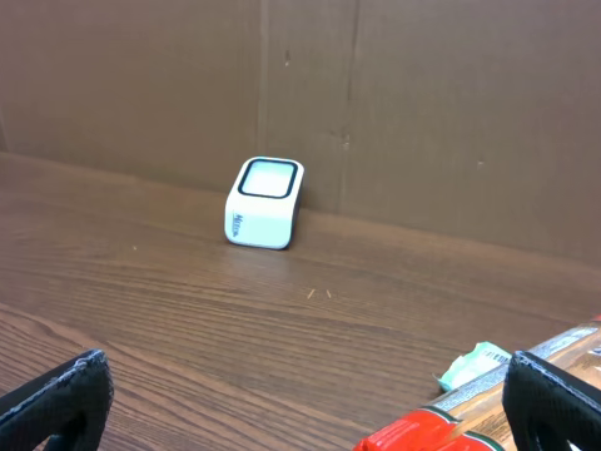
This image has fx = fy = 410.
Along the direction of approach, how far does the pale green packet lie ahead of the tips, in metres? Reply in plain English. The along-axis distance from the fingertips to the pale green packet works out to 0.197 metres.
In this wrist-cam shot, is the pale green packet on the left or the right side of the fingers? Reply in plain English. Relative to the gripper, the pale green packet is on the right.
